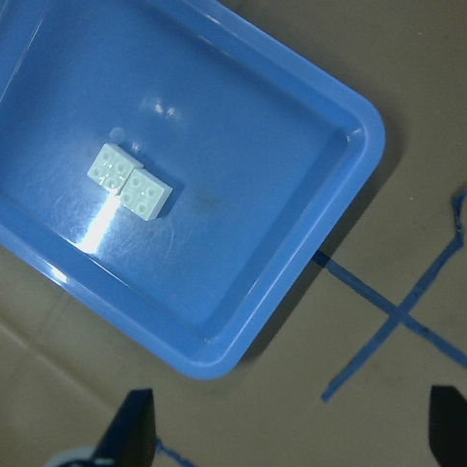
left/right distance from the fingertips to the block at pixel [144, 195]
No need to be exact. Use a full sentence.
To be in line with the block at pixel [144, 195], the fingertips should slide 11 centimeters left.

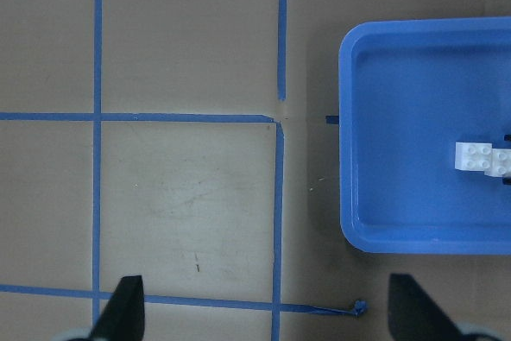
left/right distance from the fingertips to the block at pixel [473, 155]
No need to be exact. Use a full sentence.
To be in line with the block at pixel [473, 155], the fingertips should slide 26 centimeters right.

